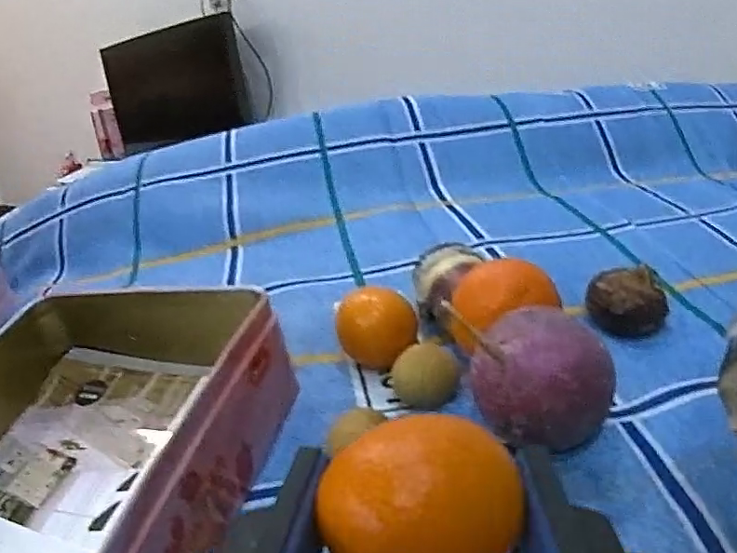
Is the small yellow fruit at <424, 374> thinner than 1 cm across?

no

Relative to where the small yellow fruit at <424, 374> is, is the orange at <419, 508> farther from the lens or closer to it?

closer

